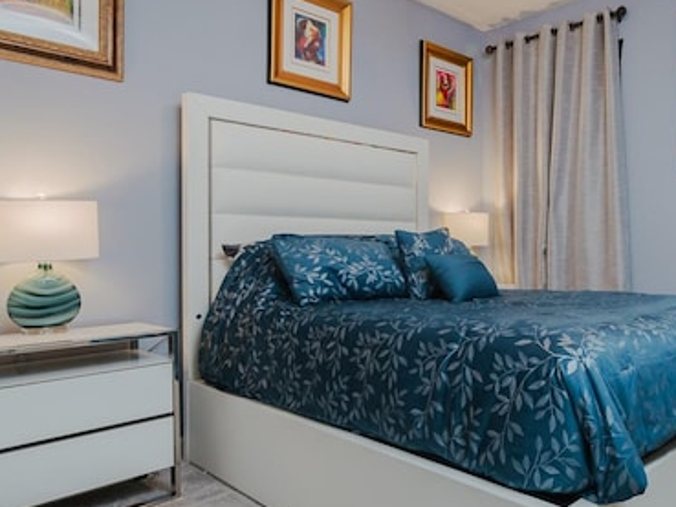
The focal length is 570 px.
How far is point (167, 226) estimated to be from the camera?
2808mm

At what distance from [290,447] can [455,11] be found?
3.19 meters

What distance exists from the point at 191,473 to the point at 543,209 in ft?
8.56

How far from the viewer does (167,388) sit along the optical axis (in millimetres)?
2353

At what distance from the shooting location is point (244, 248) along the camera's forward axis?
275 centimetres

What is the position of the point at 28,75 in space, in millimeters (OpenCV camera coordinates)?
(-1195, -709, 2467)

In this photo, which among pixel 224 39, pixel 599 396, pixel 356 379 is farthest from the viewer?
pixel 224 39

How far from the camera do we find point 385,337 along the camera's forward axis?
176 cm

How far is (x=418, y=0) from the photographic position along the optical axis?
12.4 feet

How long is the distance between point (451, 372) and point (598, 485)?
1.46 ft

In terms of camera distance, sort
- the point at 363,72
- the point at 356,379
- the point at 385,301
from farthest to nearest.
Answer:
the point at 363,72 > the point at 385,301 > the point at 356,379

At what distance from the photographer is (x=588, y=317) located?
167 cm

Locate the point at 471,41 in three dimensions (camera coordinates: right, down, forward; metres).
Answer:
(1.02, -1.62, 4.16)

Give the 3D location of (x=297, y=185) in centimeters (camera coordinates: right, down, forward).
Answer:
(-20, -36, 308)

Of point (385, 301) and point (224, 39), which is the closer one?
point (385, 301)

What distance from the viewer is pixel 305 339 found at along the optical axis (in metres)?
2.07

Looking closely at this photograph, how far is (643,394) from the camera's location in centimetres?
143

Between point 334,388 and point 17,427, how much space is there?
1011 millimetres

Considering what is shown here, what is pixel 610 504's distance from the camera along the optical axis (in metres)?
1.30

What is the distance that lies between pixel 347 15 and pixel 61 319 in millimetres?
2232

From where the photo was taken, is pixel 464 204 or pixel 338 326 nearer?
pixel 338 326

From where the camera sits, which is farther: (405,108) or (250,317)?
(405,108)

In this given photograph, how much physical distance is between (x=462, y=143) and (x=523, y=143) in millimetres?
459
